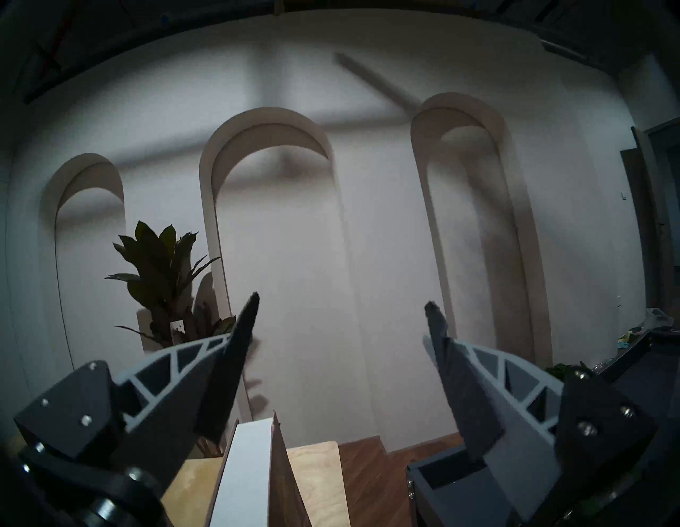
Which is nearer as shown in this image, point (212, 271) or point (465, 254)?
point (212, 271)

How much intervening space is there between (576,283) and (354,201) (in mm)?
1709

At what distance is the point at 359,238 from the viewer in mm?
1488

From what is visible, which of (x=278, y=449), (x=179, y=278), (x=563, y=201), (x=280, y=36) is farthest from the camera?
(x=563, y=201)

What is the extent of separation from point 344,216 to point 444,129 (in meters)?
1.057

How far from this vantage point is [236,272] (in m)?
1.606

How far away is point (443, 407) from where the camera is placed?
1.490 metres

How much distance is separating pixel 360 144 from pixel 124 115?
1.538 metres

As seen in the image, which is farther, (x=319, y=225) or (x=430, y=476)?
(x=319, y=225)

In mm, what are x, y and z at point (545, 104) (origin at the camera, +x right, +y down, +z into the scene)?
(1647, -1268, 1672)

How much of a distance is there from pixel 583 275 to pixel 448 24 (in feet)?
7.083

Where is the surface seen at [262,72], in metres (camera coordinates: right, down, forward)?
(-0.463, -1.216, 1.479)

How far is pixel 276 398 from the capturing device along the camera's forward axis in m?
1.596

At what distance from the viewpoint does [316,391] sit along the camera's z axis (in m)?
1.619

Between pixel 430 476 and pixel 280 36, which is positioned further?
pixel 280 36

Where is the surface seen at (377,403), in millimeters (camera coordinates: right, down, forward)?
(248, 832, 1500)

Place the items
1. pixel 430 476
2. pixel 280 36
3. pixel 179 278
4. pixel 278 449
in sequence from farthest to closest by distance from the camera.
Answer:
pixel 280 36 → pixel 179 278 → pixel 430 476 → pixel 278 449

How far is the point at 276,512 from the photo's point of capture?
14.3cm

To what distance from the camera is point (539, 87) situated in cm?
167.8

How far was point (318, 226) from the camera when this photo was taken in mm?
1659

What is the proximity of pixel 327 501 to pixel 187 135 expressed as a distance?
179.5 cm

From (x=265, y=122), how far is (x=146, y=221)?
96.4cm

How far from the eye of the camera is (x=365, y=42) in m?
1.552
